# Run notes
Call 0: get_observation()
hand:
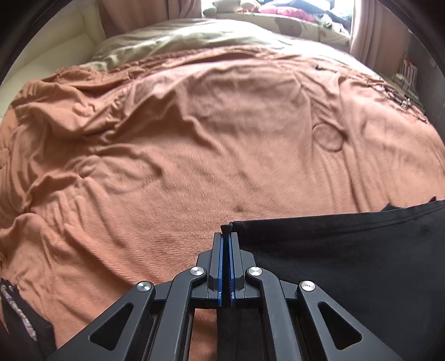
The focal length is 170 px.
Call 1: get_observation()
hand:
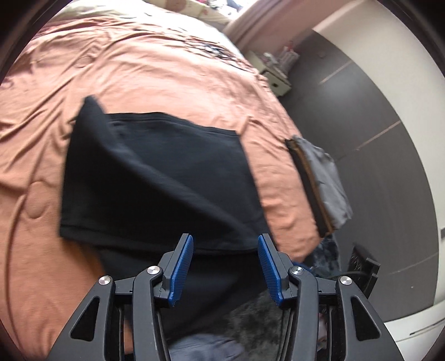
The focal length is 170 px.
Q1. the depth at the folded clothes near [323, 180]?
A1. 49.8 cm

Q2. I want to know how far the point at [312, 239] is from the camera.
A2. 42.5 cm

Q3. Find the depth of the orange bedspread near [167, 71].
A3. 37.4 cm

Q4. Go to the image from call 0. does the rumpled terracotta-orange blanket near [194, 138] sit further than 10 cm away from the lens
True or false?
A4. true

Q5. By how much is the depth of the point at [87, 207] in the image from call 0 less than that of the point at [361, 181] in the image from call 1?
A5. 87.8 cm

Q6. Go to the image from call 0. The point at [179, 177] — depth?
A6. 18.8 cm

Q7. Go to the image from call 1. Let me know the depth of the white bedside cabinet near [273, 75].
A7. 120.0 cm

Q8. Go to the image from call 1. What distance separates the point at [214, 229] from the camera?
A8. 22.3 cm

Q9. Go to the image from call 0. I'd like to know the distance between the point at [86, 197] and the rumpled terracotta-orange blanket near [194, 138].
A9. 17.6 cm

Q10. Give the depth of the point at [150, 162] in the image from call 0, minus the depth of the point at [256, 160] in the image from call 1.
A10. -20.7 cm

